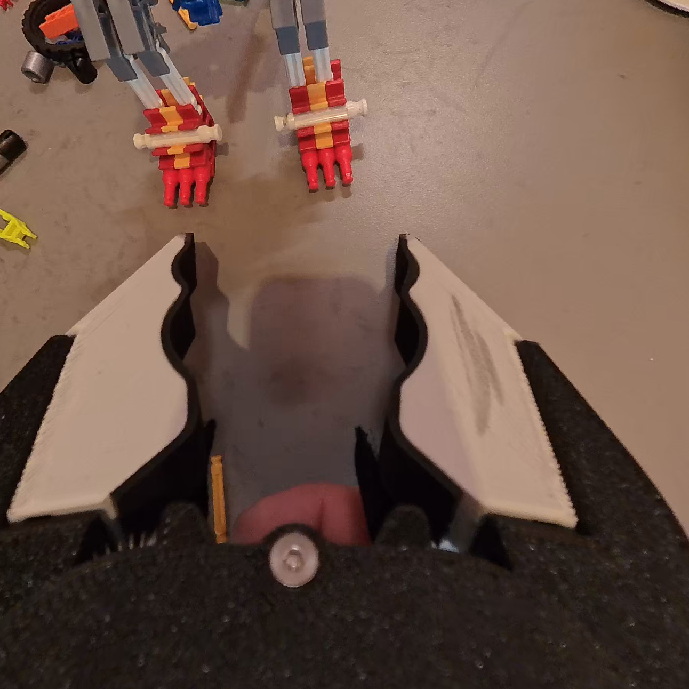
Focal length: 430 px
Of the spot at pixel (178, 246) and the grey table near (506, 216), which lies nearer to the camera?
The spot at pixel (178, 246) is nearer.
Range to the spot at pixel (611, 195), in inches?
That's 6.0 in.
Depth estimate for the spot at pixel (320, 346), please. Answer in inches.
5.9 in, roughly.
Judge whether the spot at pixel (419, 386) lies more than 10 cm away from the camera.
No
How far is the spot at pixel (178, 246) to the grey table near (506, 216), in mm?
Best guess: 111 mm.
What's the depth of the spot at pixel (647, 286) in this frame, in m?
About 0.148 m from the camera.
